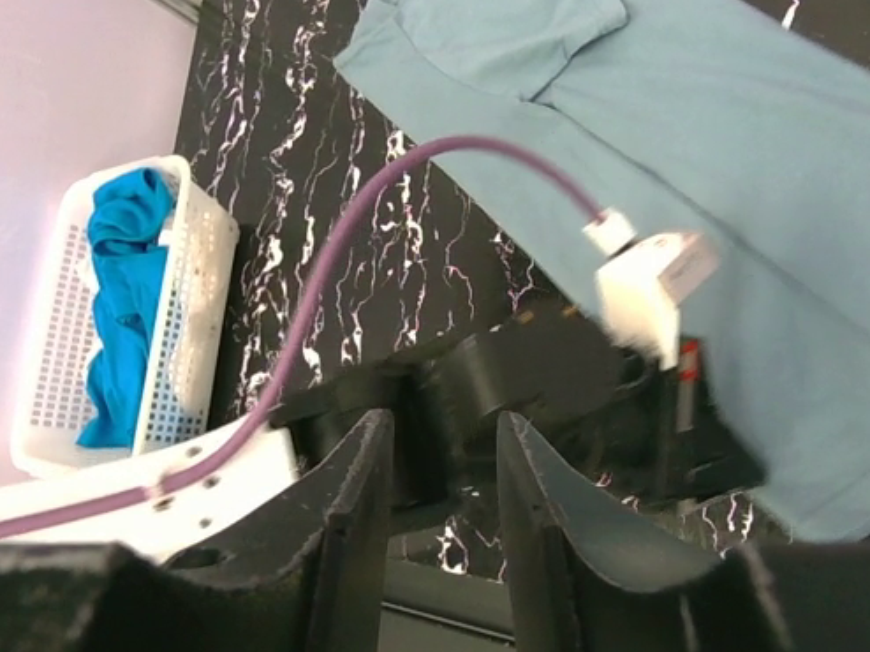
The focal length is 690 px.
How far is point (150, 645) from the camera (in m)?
0.04
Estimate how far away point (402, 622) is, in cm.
57.3
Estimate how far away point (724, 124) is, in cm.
49.8
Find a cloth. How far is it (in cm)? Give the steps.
Pixel: (132, 203)
Edges: (100, 446), (136, 172)
Apparent size = sqrt((136 - 100)^2 + (446 - 172)^2) = 276 px
Real size ≈ 32.8 cm
Depth = focal length * real size / apparent size = 690 * 32.8 / 276 = 82.0 cm
